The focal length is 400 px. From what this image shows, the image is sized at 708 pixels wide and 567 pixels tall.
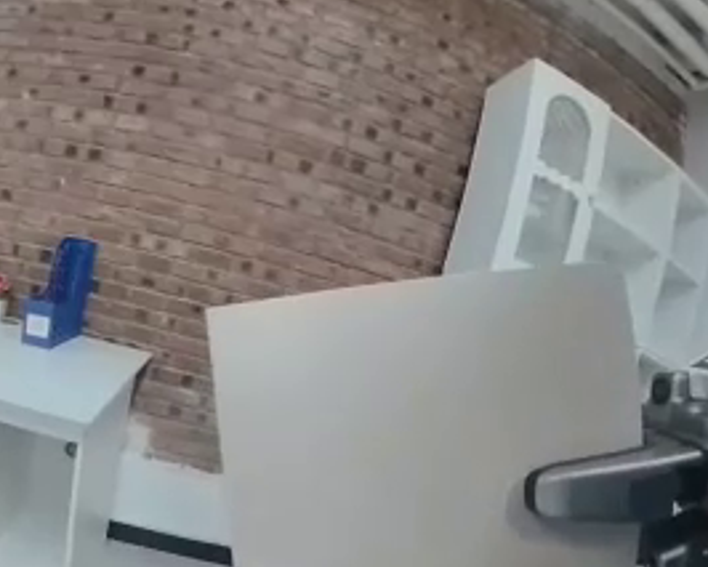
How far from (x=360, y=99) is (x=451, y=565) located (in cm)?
137.2

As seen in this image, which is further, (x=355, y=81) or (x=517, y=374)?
(x=355, y=81)

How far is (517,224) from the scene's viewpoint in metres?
1.149

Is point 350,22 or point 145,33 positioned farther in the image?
point 350,22

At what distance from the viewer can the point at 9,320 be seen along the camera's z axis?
965 millimetres

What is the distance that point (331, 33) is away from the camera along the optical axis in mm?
1305

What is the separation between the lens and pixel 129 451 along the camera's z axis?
1138 mm

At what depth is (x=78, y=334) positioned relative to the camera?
1.064m

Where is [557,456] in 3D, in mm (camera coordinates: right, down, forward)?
(113, 85, 203)

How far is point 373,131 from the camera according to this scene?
1355 mm

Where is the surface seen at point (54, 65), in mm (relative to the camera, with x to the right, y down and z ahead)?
(-887, -776, 1038)

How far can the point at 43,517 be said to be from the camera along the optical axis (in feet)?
2.980

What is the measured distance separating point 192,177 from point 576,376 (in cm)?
120.5

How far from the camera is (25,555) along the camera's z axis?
0.726 metres

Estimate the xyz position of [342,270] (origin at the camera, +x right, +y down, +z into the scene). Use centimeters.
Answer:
(-3.7, -4.4, 134.0)

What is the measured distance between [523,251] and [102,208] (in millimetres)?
1232

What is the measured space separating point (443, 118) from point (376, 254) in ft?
1.722

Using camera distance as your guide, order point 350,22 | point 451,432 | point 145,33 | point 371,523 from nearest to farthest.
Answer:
1. point 371,523
2. point 451,432
3. point 145,33
4. point 350,22

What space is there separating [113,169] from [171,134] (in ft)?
0.695

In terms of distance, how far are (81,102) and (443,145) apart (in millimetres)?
1177

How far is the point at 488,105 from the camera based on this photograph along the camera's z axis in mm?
1387

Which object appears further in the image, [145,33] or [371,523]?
[145,33]

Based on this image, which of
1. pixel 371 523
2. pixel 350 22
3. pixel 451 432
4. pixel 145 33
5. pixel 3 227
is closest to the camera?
pixel 371 523
